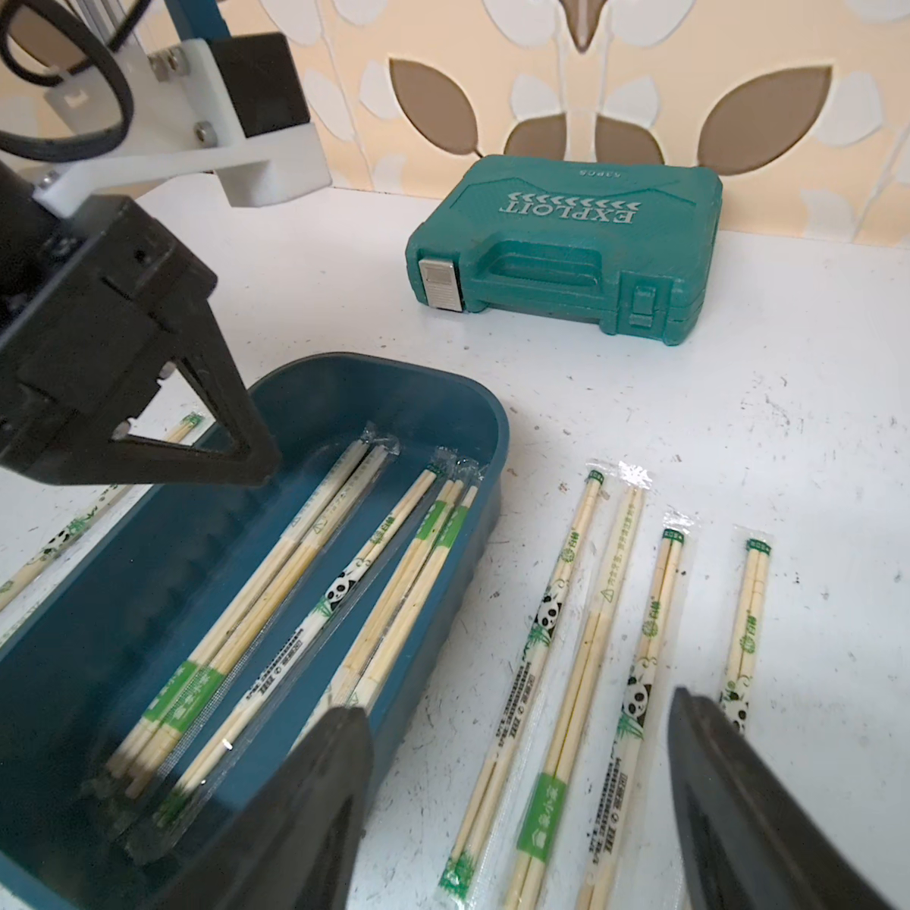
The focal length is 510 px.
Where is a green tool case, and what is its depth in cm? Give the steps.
Location: (550, 238)
Edge pixels: (431, 216), (710, 260)
Span in pixels = √((710 - 431)² + (260 - 216)²) = 282 px
Real span ≈ 23.9 cm
Distance from the camera = focal length × real span / span in pixels = 510 × 23.9 / 282 = 43.2 cm
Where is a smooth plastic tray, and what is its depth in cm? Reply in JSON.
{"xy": [60, 696], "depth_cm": 23.1}
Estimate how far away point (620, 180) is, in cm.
46.9
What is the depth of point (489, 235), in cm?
42.7
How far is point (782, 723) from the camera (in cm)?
22.9
